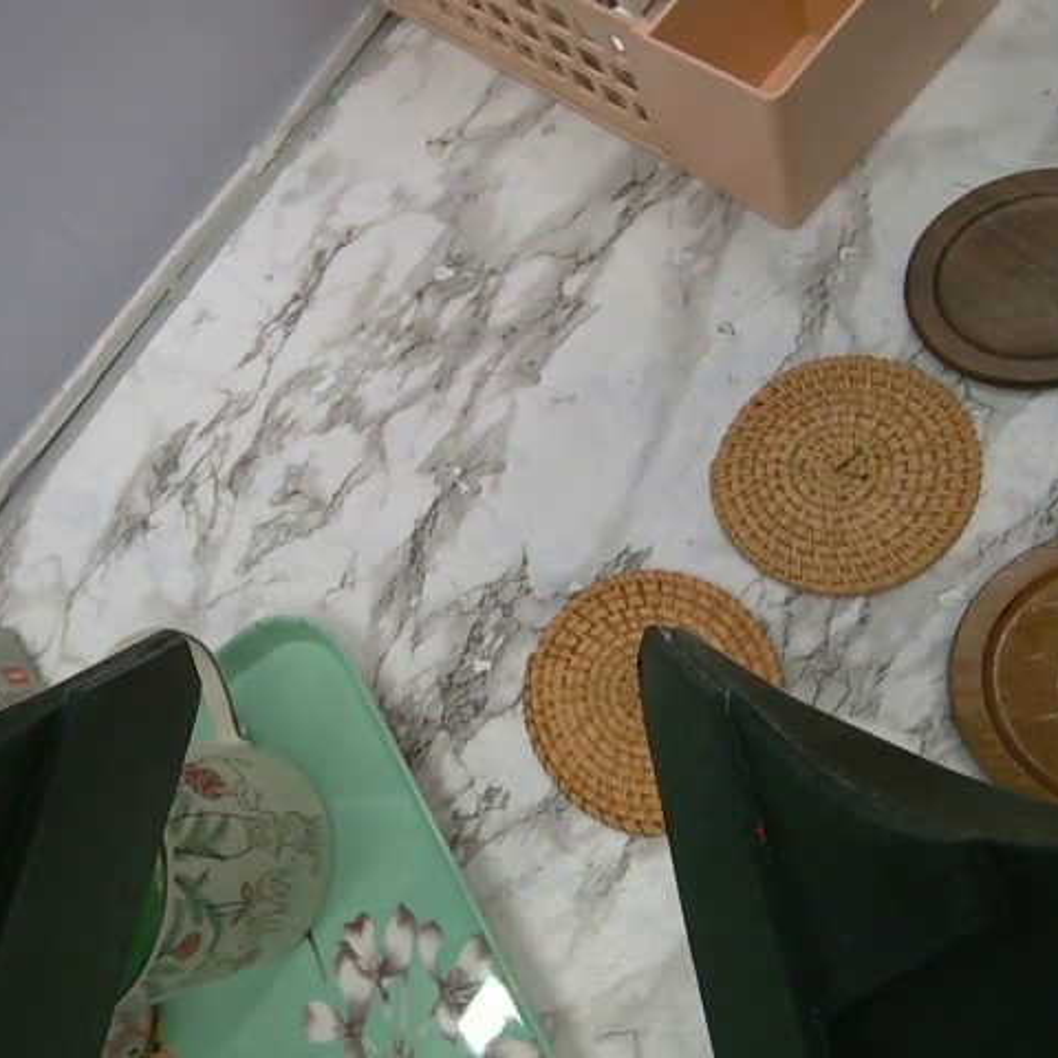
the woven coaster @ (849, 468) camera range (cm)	34.0
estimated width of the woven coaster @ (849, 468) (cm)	9.5
